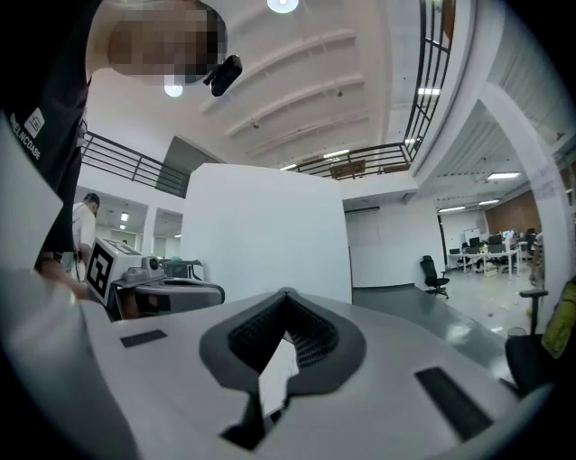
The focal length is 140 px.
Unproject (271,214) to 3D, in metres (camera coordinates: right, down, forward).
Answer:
(-0.214, -0.202, 1.717)

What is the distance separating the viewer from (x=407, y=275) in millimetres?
2909

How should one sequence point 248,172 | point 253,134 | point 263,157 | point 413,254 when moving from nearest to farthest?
point 248,172 < point 413,254 < point 253,134 < point 263,157

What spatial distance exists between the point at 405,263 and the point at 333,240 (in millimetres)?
3181

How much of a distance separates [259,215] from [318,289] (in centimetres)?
119.7

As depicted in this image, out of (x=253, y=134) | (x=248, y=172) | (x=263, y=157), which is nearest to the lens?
(x=248, y=172)

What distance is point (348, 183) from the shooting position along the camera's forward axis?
314.3 centimetres

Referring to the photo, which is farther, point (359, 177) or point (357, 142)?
point (357, 142)

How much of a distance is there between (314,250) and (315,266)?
0.195 metres

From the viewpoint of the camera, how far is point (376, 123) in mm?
3124

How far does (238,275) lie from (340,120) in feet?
16.877

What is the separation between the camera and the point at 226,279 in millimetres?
1804

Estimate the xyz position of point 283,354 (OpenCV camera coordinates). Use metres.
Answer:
(-0.017, 0.498, 0.432)

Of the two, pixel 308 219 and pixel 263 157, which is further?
pixel 263 157

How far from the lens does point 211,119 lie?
3205mm

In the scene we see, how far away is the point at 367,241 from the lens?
363.2cm

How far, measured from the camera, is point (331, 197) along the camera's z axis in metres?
1.612

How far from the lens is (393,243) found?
128.16 inches

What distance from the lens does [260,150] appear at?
4970 millimetres

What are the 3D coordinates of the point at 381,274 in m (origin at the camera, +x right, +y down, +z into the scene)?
(2.639, 1.274, 3.292)

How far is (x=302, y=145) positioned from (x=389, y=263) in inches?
205.17

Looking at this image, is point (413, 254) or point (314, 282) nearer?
point (314, 282)

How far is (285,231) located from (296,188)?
1.856 ft
